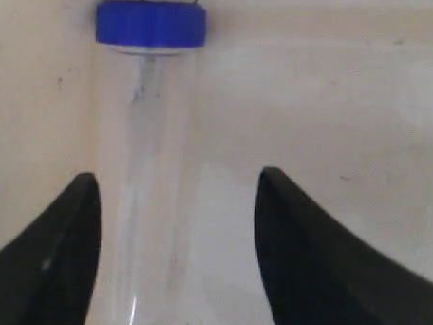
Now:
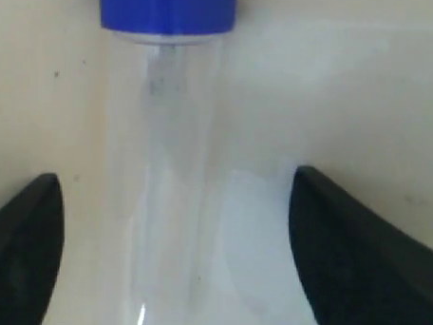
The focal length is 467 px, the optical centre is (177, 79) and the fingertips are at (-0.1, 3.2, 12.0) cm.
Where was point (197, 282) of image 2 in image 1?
[173, 266]
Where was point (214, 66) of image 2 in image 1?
[188, 75]
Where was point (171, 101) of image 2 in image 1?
[152, 104]
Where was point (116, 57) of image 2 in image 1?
[105, 67]
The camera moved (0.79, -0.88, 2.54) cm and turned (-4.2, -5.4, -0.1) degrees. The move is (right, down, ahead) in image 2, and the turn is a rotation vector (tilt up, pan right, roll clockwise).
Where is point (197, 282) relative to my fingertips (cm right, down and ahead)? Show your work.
In image 1: (173, 266)
Lens distortion: small
With the camera's turn undone = (173, 266) rotated by (4.2, 5.4, 0.1) degrees = (216, 228)
Parallax in y = 228 - 282 = -54 px
Pixels from centre = 228 - 79 = 149 px
Depth = (focal length · move down - pixels from centre · move ahead) / parallax = (467 · (-0.88) - 149 · 2.54) / (-54) = (-410.96 - 378.46) / (-54) = -789.42 / (-54) = 14.6 cm
Right of the camera = (x - centre x) · depth / focal length = (197 - 177) · 14.6 / 467 = 0.6 cm
Down from the camera = (y - centre y) · depth / focal length = (282 - 79) · 14.6 / 467 = 6.3 cm
Offset = (right, down, depth) - fingertips = (0.6, 6.3, 14.6) - (-0.1, 3.2, 12.0) = (0.7, 3.1, 2.6) cm
If I closed now, would that point be between the fingertips? no
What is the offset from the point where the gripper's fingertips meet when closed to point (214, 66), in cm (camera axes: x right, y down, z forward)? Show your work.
In image 1: (188, 75)
Lens distortion: small
With the camera's turn undone = (188, 75) rotated by (4.2, 5.4, 0.1) degrees = (232, 41)
Parallax in y = 41 - 66 = -25 px
Pixels from centre = 41 - 79 = -38 px
Depth = (focal length · move down - pixels from centre · move ahead) / parallax = (467 · (-0.88) - (-38) · 2.54) / (-25) = (-410.96 - (-96.52)) / (-25) = -314.44 / (-25) = 12.6 cm
Right of the camera = (x - centre x) · depth / focal length = (214 - 177) · 12.6 / 467 = 1.0 cm
Down from the camera = (y - centre y) · depth / focal length = (66 - 79) · 12.6 / 467 = -0.4 cm
Offset = (right, down, depth) - fingertips = (1.0, -0.4, 12.6) - (-0.1, 3.2, 12.0) = (1.1, -3.6, 0.6) cm
If I closed now, would that point be between the fingertips? no
